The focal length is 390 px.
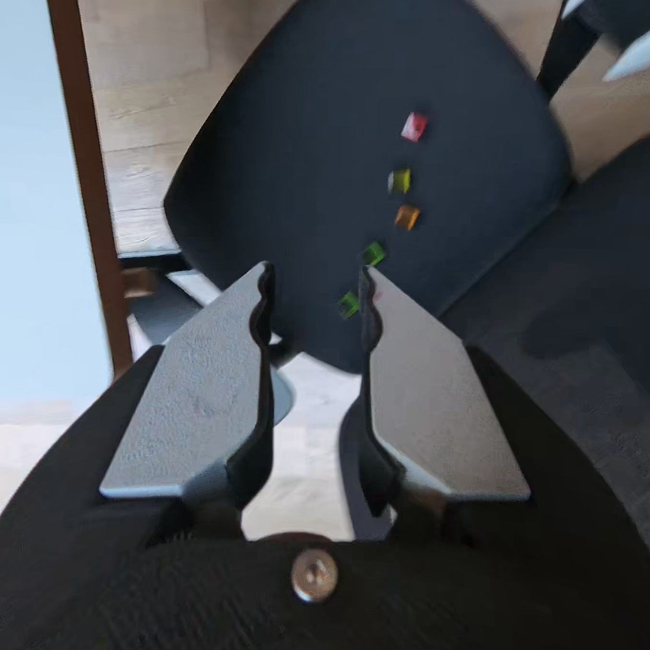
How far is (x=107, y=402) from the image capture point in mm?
79

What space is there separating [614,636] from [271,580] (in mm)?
42

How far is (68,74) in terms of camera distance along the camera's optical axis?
26.8cm

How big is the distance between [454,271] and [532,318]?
255mm

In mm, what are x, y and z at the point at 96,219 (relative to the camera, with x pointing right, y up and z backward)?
(-176, 82, -292)

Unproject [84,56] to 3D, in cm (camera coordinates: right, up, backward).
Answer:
(-18.3, 20.5, -28.1)

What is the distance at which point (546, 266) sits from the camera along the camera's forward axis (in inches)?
14.05

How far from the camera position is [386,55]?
0.495 m

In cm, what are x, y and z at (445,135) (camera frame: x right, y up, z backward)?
(16.4, 25.8, -51.1)

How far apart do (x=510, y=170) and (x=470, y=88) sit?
0.119 meters

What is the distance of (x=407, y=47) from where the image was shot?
48.7cm

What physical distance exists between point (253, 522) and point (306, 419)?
1.327 feet

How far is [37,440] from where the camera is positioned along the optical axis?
52.36 inches

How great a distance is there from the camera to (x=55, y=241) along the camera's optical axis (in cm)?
29.0

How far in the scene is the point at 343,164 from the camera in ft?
1.771

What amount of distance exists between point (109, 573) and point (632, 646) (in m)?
0.066

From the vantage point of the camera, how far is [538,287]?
348mm

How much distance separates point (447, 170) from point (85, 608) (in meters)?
0.574
